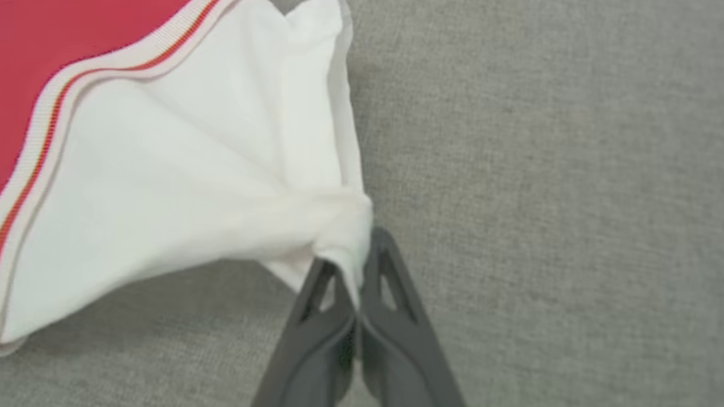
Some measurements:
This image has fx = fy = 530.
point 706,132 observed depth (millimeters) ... 185
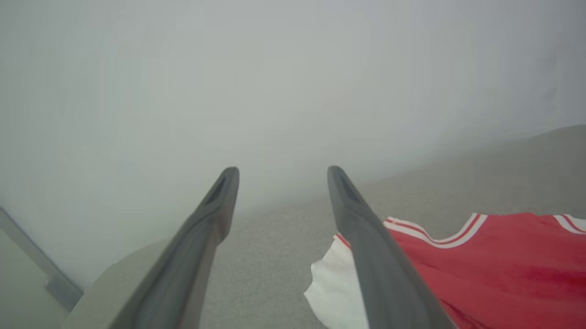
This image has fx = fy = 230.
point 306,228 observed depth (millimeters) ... 353
